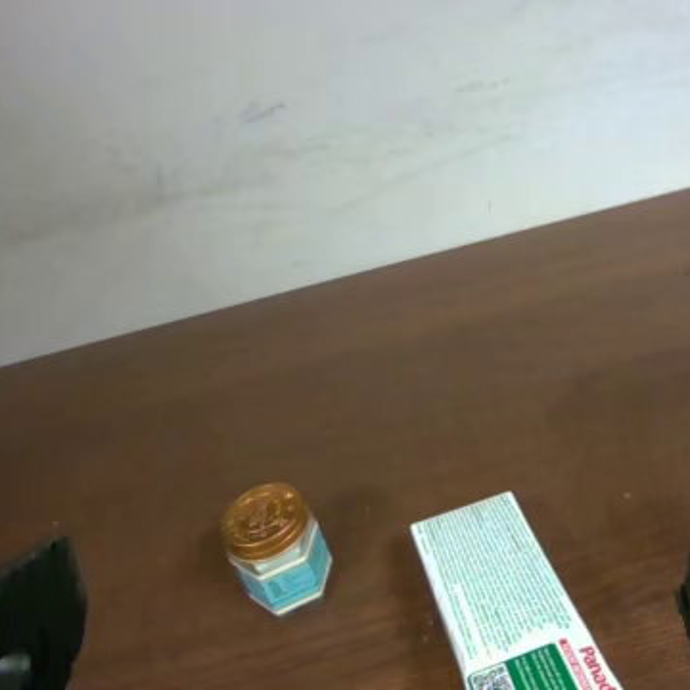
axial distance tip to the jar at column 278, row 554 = 14 centimeters.
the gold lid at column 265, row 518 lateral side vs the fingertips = Left.
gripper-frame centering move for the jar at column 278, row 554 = Left 5 centimeters, down 13 centimeters.
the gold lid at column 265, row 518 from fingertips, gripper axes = Left 6 centimeters, down 12 centimeters, forward 15 centimeters.
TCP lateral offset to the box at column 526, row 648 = Right 5 centimeters.
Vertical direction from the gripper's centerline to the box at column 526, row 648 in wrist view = Down.
